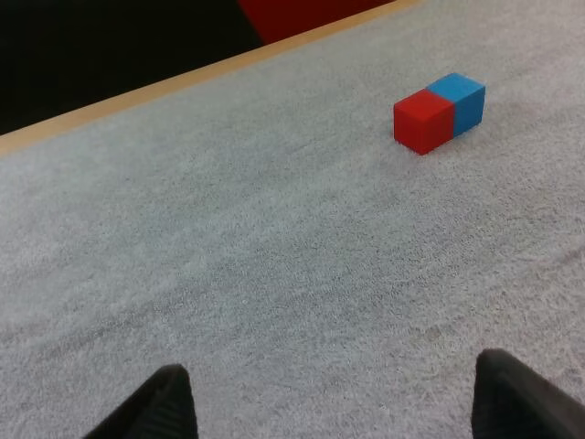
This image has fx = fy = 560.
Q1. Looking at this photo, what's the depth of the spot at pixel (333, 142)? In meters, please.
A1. 0.561 m

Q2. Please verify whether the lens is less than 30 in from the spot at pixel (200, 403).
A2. yes

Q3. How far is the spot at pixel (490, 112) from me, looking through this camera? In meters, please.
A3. 0.560 m

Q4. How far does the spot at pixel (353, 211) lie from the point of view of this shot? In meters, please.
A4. 0.480 m

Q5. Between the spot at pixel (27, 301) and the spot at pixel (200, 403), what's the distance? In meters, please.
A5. 0.188 m

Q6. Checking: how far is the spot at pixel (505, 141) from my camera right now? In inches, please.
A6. 20.6 in

